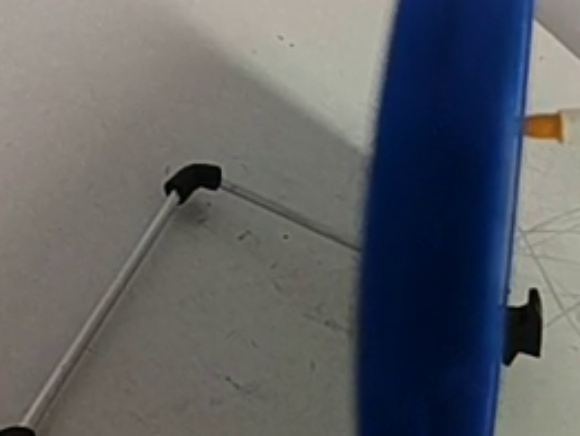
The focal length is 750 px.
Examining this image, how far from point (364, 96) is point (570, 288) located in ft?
0.533

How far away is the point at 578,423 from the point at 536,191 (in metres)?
0.175

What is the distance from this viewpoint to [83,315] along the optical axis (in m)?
0.257

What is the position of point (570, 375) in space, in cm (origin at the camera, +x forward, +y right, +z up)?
(34.7, 13.7, -7.7)

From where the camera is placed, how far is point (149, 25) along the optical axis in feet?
1.309

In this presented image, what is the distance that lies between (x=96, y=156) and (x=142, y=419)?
123 millimetres

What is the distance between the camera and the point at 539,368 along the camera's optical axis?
340 mm

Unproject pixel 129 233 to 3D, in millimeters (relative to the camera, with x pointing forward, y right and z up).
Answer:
(292, -63, -5)

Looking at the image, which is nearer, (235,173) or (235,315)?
(235,315)

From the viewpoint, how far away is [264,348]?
0.279 m

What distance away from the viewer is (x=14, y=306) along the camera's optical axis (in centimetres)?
24.8

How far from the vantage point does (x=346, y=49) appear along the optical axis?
471mm

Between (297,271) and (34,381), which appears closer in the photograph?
(34,381)

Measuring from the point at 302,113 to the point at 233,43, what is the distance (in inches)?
2.47

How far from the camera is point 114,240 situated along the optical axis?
28.7 centimetres

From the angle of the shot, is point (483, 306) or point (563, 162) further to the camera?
point (563, 162)

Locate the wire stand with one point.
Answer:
[98,319]

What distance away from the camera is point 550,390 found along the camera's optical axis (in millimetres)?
331
